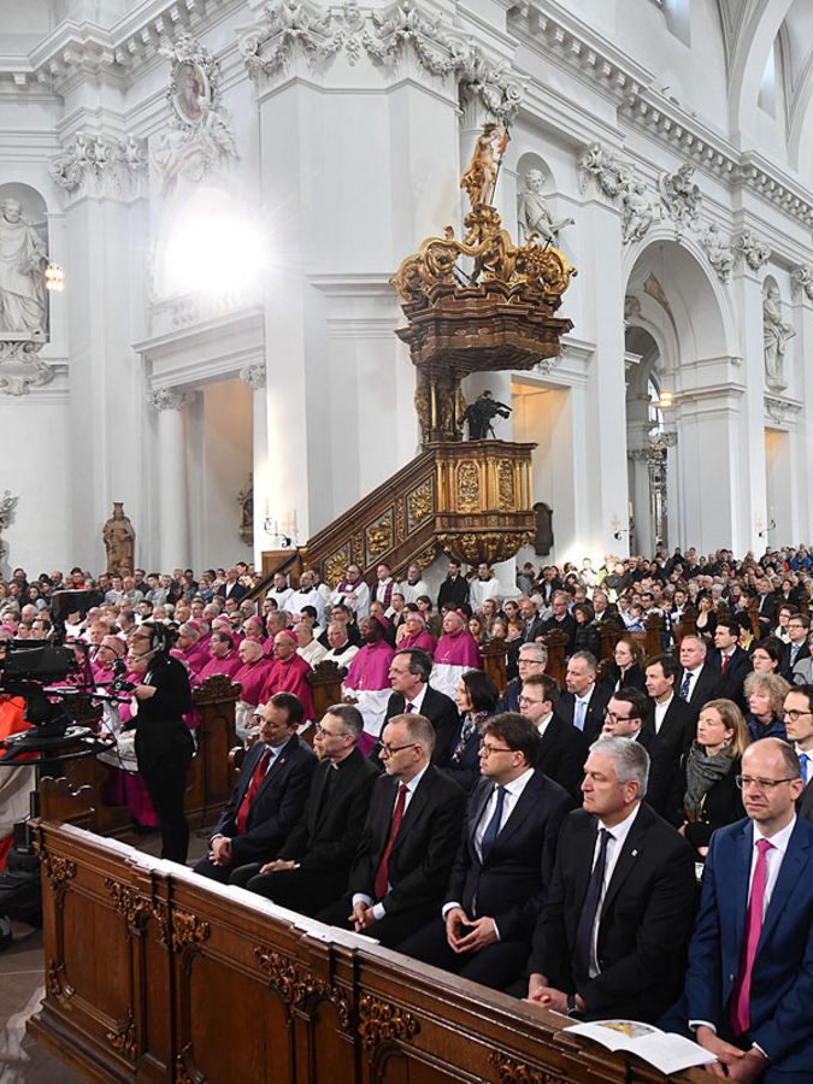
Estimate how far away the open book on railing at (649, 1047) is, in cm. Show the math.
Edge pixels: (563, 1030), (715, 1064)
Real span ~ 33.6 cm
Apparent span = sqrt((715 - 563)**2 + (1064 - 1030)**2) = 156 px
Focal length ~ 950 px
Distance from the camera = focal length * real span / apparent span = 950 * 33.6 / 156 = 204.6 cm
